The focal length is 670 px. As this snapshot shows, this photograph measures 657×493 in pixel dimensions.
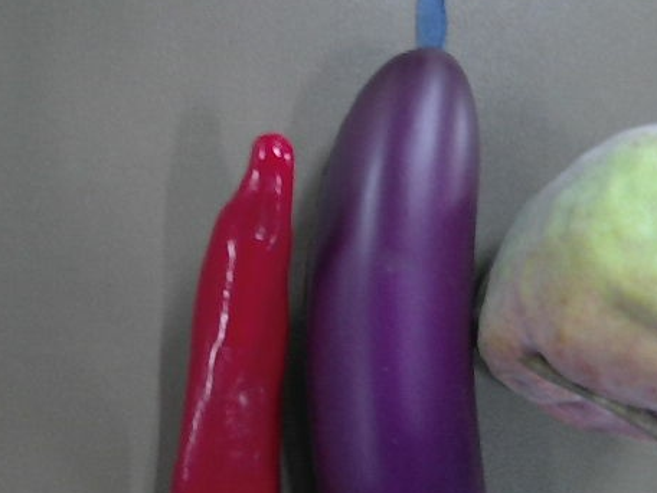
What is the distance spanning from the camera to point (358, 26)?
8.05 inches

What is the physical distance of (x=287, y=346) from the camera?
17.3 centimetres

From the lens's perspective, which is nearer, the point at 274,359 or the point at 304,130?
the point at 274,359

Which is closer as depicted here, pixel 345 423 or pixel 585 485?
pixel 345 423

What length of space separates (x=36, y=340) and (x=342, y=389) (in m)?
0.086

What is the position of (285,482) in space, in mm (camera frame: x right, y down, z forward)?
(-12, 65, 183)

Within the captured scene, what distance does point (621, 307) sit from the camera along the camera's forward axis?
0.129 m

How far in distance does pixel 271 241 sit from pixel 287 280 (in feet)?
0.039

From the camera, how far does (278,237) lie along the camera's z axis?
0.171 meters

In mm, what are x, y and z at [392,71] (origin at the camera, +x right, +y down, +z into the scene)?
(16, -45, 173)

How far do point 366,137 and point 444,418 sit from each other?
70 millimetres

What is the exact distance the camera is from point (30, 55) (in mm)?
190

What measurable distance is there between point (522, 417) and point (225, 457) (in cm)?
8.8

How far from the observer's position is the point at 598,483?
19.5 cm

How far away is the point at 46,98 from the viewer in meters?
0.189

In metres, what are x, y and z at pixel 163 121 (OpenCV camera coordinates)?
(-0.047, -0.035, 0.192)

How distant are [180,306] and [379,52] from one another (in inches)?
3.77

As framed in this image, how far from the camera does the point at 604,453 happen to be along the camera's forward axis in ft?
0.646

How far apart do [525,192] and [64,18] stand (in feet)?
0.473

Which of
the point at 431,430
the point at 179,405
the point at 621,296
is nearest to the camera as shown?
the point at 621,296

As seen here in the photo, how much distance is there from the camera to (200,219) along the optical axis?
7.48 inches

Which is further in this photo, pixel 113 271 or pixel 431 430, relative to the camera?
pixel 113 271

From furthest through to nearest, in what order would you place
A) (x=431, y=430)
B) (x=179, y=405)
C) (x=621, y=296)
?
(x=179, y=405)
(x=431, y=430)
(x=621, y=296)
